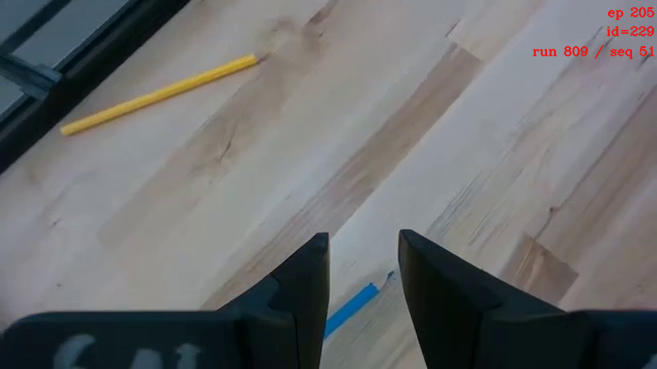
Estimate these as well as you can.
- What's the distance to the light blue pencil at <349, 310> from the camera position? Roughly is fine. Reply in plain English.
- Close to 21cm.
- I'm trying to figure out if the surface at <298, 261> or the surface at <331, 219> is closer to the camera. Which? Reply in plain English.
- The surface at <298, 261> is the nearer one.
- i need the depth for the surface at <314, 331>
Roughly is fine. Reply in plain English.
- Its depth is about 8cm.
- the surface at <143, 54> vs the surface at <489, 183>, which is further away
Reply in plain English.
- Probably the surface at <143, 54>.
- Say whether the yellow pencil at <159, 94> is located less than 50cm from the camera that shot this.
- Yes
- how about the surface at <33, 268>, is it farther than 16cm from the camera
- Yes
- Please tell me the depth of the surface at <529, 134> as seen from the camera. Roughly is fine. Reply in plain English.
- It's 23cm away.
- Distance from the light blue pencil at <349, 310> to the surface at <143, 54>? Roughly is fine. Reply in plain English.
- 26cm
